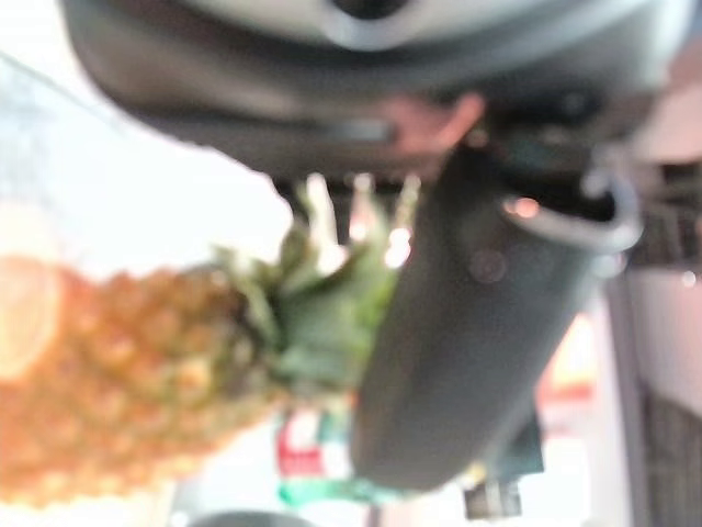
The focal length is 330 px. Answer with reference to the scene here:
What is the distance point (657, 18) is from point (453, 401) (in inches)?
2.36

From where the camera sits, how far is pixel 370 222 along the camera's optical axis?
120mm

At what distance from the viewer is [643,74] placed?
39mm

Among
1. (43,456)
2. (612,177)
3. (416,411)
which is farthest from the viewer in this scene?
(43,456)

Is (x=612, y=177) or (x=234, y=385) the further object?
(x=234, y=385)

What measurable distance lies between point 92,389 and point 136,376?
0.013 m

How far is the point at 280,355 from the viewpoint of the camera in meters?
0.114

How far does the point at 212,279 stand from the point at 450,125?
0.101 m

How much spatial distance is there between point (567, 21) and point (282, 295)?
0.106 meters

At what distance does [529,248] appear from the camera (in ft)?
0.152

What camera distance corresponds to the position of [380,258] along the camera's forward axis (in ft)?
0.410

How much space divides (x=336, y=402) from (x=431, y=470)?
4.8 cm

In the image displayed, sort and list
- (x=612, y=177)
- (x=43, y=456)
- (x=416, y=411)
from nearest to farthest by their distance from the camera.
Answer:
(x=612, y=177), (x=416, y=411), (x=43, y=456)

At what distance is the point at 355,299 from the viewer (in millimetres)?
122

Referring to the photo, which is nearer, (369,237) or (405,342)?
(405,342)

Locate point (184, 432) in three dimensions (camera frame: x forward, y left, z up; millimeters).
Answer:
(104, 56, -48)

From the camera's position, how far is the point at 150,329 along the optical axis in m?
0.108

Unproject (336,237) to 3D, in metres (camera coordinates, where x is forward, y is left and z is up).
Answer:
(0.120, 0.010, 0.014)

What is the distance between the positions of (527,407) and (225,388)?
8.8 cm

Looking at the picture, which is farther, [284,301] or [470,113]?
[284,301]

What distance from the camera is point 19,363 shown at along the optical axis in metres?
0.103

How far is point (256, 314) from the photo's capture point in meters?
0.118

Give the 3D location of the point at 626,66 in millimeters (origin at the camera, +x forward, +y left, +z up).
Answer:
(39, -31, 25)
